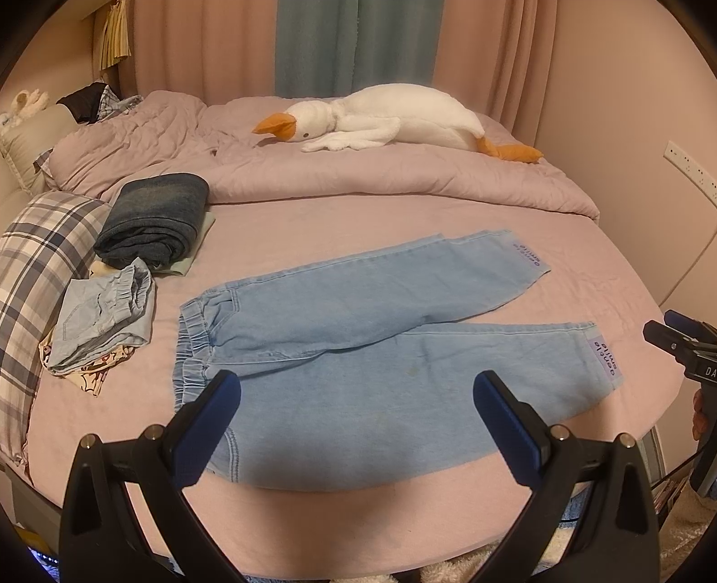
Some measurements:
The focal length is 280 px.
Let me know the depth of the white plush goose at pixel (382, 119).
a. 68.2 cm
b. 99.3 cm
c. 144.6 cm
d. 210.6 cm
a
Tell me the distance between the camera and the surface at (308, 461).
a. 50.4 cm
b. 24.6 cm
b
From where this photo was taken, how far away is the rolled pink duvet at pixel (359, 178)?
a. 87.9 cm
b. 59.1 cm
c. 130.9 cm
d. 39.7 cm
b
